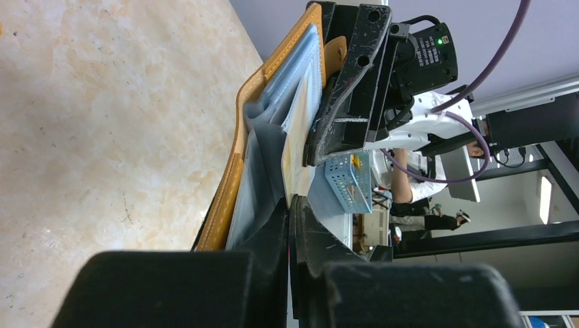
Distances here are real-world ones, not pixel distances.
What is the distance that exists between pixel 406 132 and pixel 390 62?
11.08 inches

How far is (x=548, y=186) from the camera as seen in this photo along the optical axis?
4.07 m

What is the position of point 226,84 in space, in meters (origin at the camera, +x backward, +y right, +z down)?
(-0.522, -0.110, -0.140)

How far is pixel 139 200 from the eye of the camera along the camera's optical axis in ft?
1.04

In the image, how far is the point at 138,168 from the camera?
1.060 feet

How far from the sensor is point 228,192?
100 millimetres

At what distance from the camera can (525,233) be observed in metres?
3.64

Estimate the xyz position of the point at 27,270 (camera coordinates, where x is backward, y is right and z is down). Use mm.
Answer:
(-220, -194, 79)

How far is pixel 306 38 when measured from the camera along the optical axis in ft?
0.45

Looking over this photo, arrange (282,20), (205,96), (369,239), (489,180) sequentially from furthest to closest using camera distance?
(489,180), (369,239), (282,20), (205,96)

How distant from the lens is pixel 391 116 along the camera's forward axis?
358 mm

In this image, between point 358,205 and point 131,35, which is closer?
point 131,35

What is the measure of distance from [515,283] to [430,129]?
14.569ft

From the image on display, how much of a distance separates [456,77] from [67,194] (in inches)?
14.29

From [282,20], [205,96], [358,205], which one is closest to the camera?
[205,96]

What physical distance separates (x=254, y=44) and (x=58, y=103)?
1.737ft

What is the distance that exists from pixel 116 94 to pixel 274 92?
277mm

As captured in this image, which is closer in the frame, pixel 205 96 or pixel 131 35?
pixel 131 35

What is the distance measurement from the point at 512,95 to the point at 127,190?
833mm

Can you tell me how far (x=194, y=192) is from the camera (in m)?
0.39

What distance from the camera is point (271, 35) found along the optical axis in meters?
0.70

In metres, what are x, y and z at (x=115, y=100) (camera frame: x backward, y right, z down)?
(-0.317, -0.186, -0.068)

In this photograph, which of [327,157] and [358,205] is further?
[358,205]
